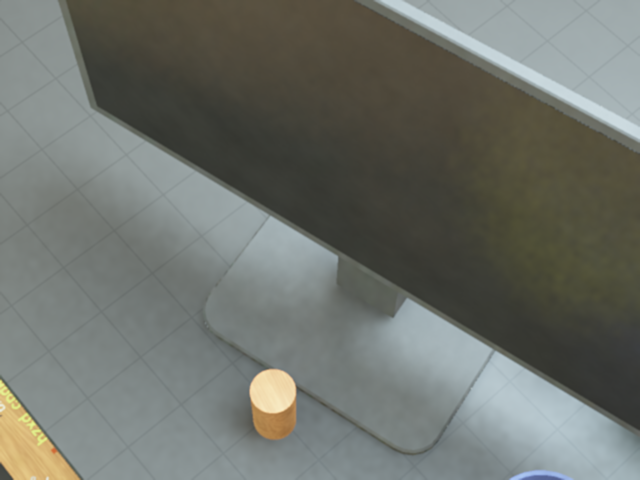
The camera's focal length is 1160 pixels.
From this vantage point, how far off is the monitor located at (392, 194) in meters?
Answer:
Around 0.748 m
distance from camera to pixel (213, 191) in meters?
Answer:
Around 1.003 m
How far from the camera would you say pixel (251, 326) is in meters?
Answer:
Around 0.938 m
i need the depth for the cylinder located at (273, 404)
In meters, please.
Answer:
Around 0.849 m
Which is closer: pixel (212, 192), pixel (593, 191)?
Answer:
Pixel (593, 191)
